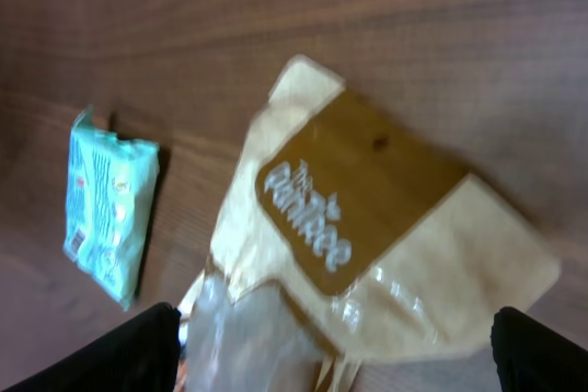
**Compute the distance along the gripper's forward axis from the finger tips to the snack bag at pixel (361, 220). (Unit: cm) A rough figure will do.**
4 centimetres forward.

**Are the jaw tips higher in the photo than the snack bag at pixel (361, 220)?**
No.

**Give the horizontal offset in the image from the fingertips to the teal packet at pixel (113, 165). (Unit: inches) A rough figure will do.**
6 inches to the left, roughly.

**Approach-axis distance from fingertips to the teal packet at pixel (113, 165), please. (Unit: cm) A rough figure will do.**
Still 14 centimetres.

